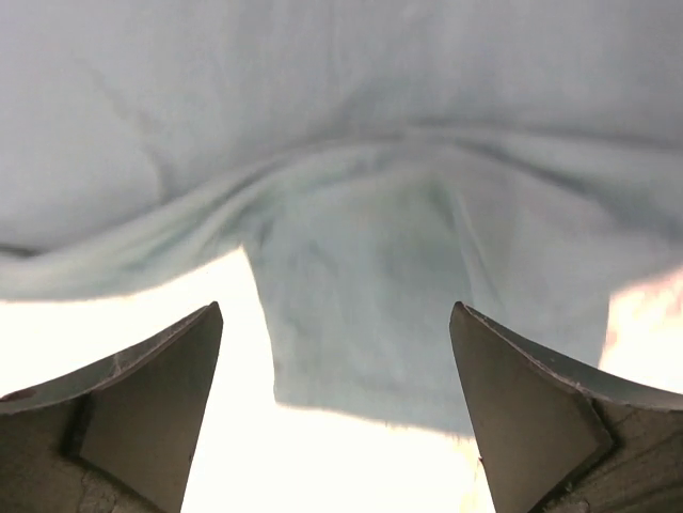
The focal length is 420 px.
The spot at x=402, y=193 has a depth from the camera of 24 cm.
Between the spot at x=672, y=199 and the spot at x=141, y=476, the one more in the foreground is the spot at x=141, y=476.
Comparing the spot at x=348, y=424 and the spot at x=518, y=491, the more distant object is the spot at x=348, y=424.
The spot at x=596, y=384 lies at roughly 8 cm from the camera.
